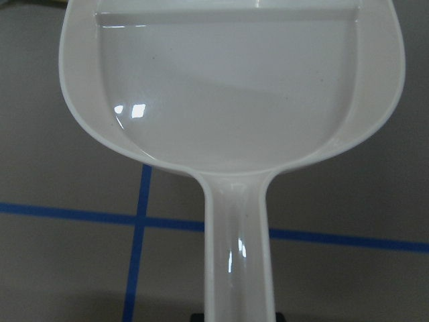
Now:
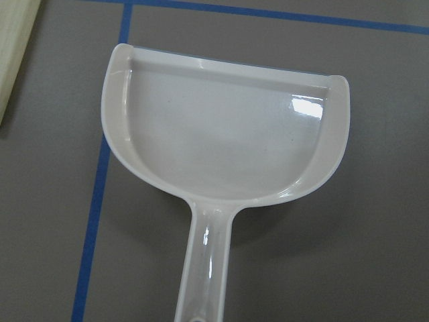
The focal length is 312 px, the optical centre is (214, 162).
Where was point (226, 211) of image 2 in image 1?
moved
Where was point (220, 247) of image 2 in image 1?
moved
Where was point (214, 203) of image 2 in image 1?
moved
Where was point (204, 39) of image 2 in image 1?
out of view
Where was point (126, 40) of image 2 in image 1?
out of view
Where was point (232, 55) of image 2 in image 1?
out of view
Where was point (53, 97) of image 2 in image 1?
out of view
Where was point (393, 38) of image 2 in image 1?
out of view
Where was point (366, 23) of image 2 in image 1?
out of view
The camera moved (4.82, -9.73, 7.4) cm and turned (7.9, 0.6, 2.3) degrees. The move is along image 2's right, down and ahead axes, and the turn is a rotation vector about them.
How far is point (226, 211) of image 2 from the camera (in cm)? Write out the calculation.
Same point in image 1: it moved, so can't triangulate
Estimated depth ≈ 24.0 cm
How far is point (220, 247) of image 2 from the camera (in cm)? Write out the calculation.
Same point in image 1: it moved, so can't triangulate
Estimated depth ≈ 23.2 cm
